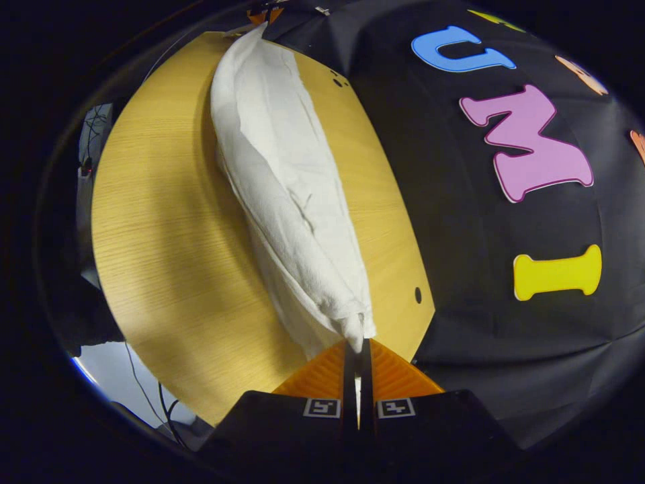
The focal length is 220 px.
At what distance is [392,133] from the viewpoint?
610mm

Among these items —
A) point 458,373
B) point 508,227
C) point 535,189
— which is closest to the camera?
point 535,189

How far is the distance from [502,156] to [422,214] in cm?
33.4

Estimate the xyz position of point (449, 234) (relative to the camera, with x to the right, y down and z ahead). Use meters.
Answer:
(0.388, -0.030, 0.576)

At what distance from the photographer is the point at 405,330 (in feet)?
1.638

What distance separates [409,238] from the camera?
2.090ft

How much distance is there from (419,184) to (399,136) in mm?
200

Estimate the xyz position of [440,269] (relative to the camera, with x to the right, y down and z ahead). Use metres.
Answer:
(0.391, 0.103, 0.634)

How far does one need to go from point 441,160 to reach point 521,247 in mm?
374

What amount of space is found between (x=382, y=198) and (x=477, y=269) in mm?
390

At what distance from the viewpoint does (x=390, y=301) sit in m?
0.483

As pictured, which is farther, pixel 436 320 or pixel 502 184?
pixel 436 320

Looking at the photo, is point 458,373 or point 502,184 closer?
point 502,184

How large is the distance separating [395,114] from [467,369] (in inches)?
42.48

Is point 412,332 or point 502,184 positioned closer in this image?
point 502,184

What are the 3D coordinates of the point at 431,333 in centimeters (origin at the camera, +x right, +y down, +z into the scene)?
(41.0, 40.5, 68.9)

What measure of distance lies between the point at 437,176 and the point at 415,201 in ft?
0.399

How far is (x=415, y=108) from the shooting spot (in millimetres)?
506

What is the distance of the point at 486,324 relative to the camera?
0.534m

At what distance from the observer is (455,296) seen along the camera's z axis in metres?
0.611

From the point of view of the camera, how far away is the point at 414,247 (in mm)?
651

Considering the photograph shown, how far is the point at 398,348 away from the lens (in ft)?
1.499

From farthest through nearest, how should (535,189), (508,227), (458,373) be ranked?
(458,373) → (508,227) → (535,189)
